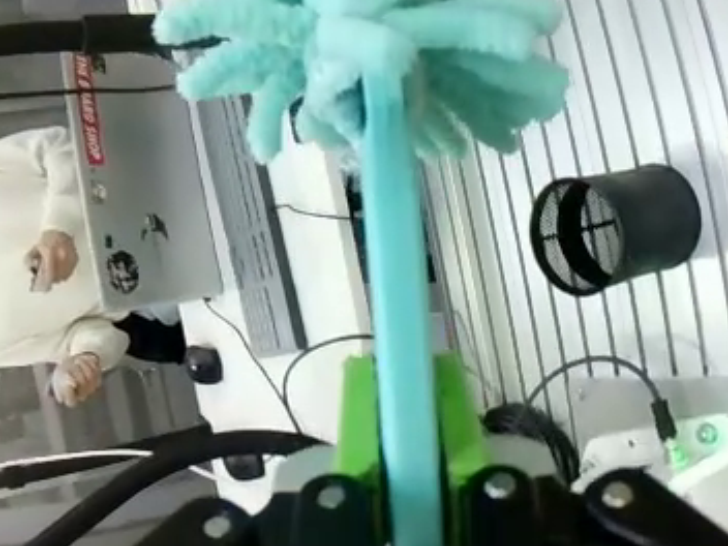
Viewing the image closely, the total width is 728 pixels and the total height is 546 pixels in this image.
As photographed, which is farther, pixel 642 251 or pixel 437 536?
pixel 642 251

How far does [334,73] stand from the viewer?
0.452 feet

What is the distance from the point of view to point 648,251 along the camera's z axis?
47.8 centimetres

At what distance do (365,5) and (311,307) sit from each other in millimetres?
670

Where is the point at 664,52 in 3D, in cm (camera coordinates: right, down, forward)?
(22.1, -15.8, 49.6)

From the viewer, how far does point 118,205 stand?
34.97 inches

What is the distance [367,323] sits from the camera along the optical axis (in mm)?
724

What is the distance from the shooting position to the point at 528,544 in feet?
0.309

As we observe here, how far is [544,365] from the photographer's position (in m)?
0.665

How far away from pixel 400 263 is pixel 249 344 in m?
0.863

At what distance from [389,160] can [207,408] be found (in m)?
1.076

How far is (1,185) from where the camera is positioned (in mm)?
1329

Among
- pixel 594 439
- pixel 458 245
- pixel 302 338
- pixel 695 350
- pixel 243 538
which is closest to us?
pixel 243 538

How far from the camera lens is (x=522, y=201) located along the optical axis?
653 mm

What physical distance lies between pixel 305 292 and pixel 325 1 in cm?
67.1

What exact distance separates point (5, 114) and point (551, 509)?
254.1 centimetres

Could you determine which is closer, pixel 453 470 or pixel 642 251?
pixel 453 470

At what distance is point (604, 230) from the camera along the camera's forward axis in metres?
0.487

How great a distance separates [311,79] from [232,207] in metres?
0.762

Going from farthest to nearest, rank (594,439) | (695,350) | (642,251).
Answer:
(594,439)
(695,350)
(642,251)

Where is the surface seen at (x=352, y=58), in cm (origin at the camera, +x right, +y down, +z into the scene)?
(-0.2, -4.0, 13.4)

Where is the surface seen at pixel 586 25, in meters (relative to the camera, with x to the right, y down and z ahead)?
(0.178, -0.195, 0.551)

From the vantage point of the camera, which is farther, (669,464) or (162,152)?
(162,152)
